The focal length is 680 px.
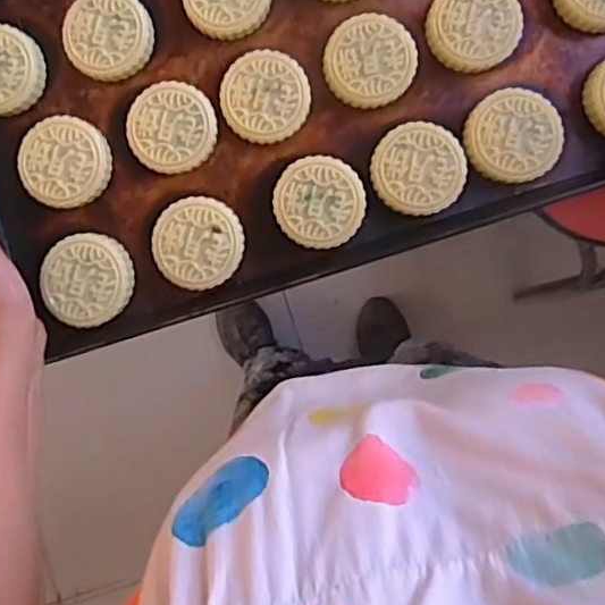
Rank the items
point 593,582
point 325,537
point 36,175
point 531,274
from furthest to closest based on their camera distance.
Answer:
point 531,274 → point 36,175 → point 325,537 → point 593,582

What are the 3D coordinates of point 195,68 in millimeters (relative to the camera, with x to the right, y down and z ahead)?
(-89, -195, 531)

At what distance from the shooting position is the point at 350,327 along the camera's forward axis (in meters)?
1.380

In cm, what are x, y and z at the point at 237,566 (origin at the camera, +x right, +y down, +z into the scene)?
(-2.6, 9.5, 27.6)

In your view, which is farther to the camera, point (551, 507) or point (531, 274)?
point (531, 274)

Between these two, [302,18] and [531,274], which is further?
[531,274]

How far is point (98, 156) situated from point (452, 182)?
0.278m

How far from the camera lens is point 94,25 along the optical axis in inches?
19.64

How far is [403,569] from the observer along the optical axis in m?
0.271

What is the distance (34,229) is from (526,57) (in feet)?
1.391

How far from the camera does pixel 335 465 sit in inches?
12.41

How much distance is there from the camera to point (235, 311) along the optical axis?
1.319 metres

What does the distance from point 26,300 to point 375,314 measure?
0.924 meters

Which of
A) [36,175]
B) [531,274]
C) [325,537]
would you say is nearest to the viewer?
[325,537]

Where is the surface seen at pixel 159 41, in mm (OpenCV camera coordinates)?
(-119, -216, 523)

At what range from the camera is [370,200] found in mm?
540

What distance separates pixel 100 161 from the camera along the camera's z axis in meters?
0.516

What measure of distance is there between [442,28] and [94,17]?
0.276 m

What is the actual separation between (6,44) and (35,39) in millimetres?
27

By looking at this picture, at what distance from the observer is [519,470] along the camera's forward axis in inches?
11.93

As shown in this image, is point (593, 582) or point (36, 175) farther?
point (36, 175)

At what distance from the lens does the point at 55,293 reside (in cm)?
52.7

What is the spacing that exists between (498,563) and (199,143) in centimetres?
35.8
